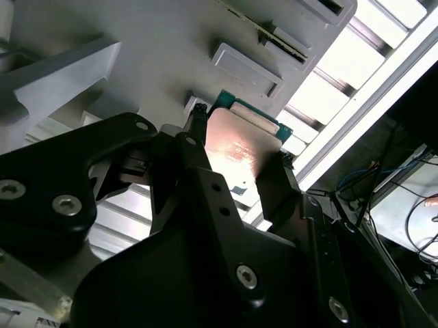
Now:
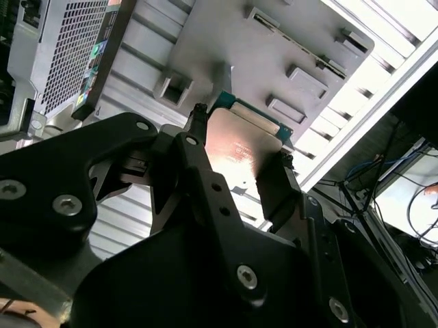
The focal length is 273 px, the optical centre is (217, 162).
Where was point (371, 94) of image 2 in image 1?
[355, 90]
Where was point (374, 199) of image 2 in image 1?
[369, 212]
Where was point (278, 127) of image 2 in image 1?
moved
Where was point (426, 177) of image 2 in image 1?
[426, 187]
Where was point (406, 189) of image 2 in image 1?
[405, 200]
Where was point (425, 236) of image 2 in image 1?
[424, 251]
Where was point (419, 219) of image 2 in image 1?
[418, 232]
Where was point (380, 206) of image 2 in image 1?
[374, 218]
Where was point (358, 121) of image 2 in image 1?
[335, 132]
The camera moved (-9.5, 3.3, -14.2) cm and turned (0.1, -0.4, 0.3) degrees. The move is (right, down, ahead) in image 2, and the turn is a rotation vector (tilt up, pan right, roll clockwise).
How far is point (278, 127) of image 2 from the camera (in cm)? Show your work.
In image 1: it moved, so can't triangulate
Estimated depth ≈ 14.2 cm
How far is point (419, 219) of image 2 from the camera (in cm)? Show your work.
In image 1: (418, 232)
Lens distortion: small
With the camera's turn undone = (418, 232) rotated by (-0.1, 0.4, -0.3) degrees = (421, 232)
Disparity in y = 232 − 219 = 13 px
Pixels from centre = 232 − 162 = 70 px
Depth = (focal length × move down − pixels from centre × move ahead) ÷ disparity = (273 × 3.3 − 70 × (-14.2)) ÷ 13 = (900.9 − (-994)) ÷ 13 = 1894.9 ÷ 13 = 145.8 cm
